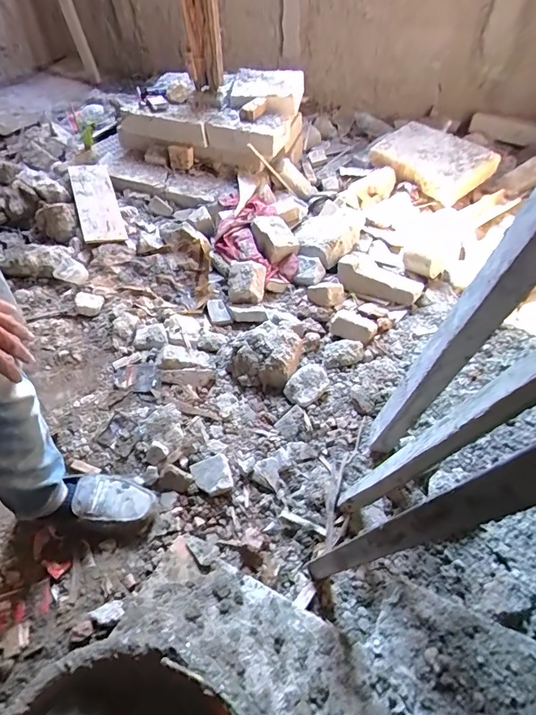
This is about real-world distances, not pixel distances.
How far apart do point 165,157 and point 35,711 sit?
5.228ft

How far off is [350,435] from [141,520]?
46.8 centimetres

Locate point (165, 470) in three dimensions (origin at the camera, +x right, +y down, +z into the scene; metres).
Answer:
(-0.211, 0.231, 0.833)

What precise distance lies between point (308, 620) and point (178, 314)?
811mm

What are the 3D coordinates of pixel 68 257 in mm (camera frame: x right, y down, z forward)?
(-602, -301, 1223)

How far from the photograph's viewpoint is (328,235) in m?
1.37

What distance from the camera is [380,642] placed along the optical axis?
0.58m

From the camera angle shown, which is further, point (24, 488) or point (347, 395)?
point (347, 395)

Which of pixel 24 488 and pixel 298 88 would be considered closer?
pixel 24 488

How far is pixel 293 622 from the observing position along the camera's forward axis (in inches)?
24.06

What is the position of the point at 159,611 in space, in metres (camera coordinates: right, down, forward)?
(-0.172, 0.402, 0.641)

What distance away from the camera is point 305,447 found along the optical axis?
89.0 centimetres

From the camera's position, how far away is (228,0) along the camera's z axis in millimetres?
1884

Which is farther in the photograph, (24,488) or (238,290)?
(238,290)

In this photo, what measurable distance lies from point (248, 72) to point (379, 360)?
4.339 ft

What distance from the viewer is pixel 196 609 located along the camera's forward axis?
64.1cm

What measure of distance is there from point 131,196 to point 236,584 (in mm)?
1329

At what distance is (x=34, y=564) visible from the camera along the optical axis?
0.75 metres

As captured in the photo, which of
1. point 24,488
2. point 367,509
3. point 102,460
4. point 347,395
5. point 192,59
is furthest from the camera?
point 192,59

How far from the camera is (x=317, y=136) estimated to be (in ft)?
6.50

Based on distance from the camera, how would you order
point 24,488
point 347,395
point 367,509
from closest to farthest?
point 24,488 → point 367,509 → point 347,395

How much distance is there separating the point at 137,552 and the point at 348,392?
1.841 ft

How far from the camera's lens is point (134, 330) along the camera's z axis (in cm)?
108.1
